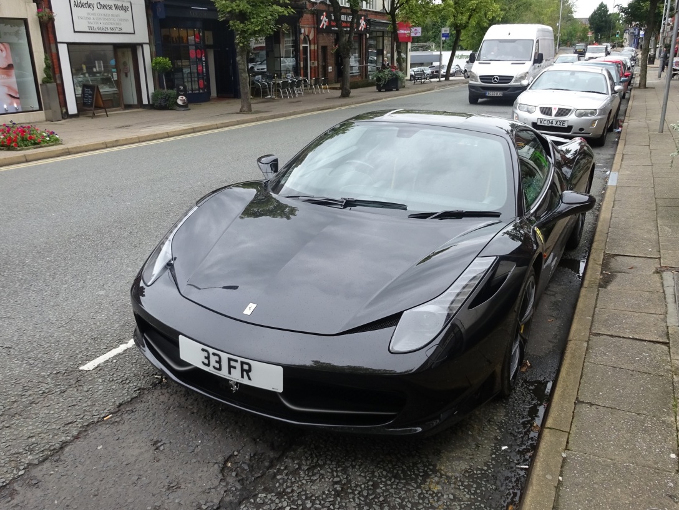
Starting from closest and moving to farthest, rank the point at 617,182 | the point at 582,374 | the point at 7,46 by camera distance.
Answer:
1. the point at 582,374
2. the point at 617,182
3. the point at 7,46

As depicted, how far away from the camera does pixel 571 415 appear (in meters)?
2.93

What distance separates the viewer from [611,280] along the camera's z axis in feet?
15.7

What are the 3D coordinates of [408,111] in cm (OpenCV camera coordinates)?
(53, -109, 454)

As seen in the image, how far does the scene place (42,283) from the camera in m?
4.70

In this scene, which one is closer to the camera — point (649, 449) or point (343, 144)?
point (649, 449)

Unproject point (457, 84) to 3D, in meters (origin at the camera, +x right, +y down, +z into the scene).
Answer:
(7.50, -10.86, 38.04)

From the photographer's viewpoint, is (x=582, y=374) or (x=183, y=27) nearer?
(x=582, y=374)

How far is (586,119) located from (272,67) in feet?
65.2

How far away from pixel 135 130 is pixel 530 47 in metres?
14.3

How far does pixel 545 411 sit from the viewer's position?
3.13 metres

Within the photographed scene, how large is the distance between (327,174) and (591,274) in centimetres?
245

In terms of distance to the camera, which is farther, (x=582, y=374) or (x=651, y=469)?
(x=582, y=374)

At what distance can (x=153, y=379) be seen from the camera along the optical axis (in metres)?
3.29

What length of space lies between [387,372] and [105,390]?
5.56ft

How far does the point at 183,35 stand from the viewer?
2302cm

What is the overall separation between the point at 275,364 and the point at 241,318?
0.95ft

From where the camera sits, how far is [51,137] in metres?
12.9

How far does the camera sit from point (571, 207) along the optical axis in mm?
3884

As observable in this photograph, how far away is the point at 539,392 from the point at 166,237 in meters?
2.28

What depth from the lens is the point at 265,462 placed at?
8.68 feet

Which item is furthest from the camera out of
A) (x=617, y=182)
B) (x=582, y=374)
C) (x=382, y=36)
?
(x=382, y=36)

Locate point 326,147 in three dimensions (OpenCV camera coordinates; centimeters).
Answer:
(-9, -75, 416)
